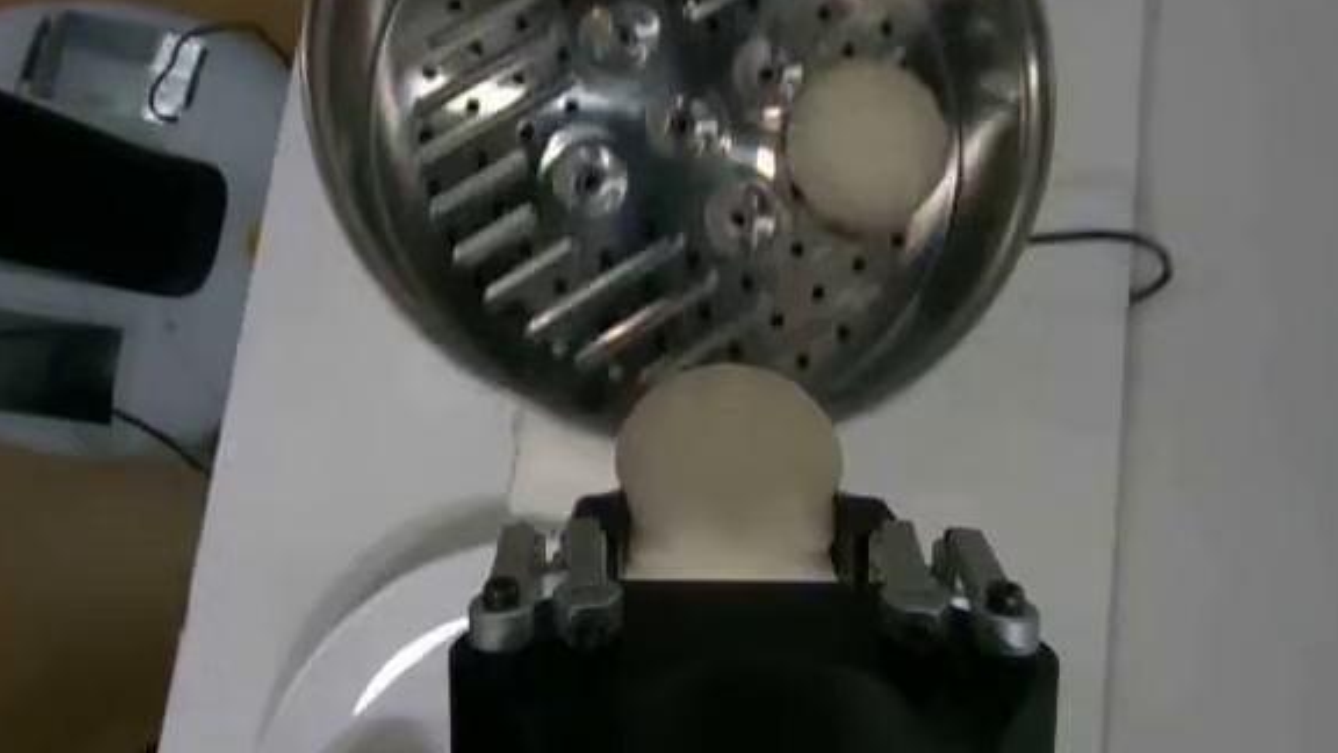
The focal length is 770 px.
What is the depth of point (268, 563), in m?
0.456
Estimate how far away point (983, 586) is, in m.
0.161
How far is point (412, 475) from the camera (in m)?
0.470
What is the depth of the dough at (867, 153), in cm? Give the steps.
Actual span ≈ 7.4 cm
Opposite edges: (867, 61), (867, 231)
Span in the image = 231 - 61 = 170 px
Distance = focal length * actual span / span in the image = 770 * 7.4 / 170 = 33.5 cm
